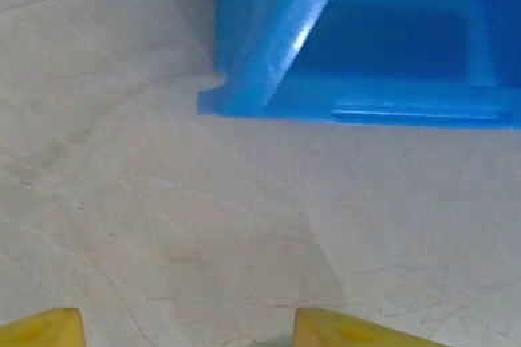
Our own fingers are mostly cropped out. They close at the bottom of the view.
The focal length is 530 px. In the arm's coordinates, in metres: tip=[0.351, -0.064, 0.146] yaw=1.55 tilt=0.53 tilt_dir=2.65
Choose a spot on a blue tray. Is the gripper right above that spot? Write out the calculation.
Blue tray: at (277, 16)
Going straight down, the gripper lands at: (106, 229)
Error right in the picture ~ 0.034 m
Error up in the picture ~ 0.068 m
Picture right, in the arm's axes = (cos(yaw), sin(yaw)) = (cos(1.55), sin(1.55)) = (0.021, 1.000)
Picture up, in the arm's axes = (-sin(yaw), cos(yaw)) = (-1.000, 0.021)
Move = error right * picture right + error up * picture up = 0.034 * (0.021, 1.000) + 0.068 * (-1.000, 0.021) = (-0.067, 0.035) m
Target = tip + move = (0.351, -0.064) + (-0.067, 0.035) = (0.284, -0.029) m
Distance to move = sqrt((-0.067)**2 + 0.035**2) = 0.076 m
Lined up (within 0.02 m)? 0.076 >= 0.02, so no
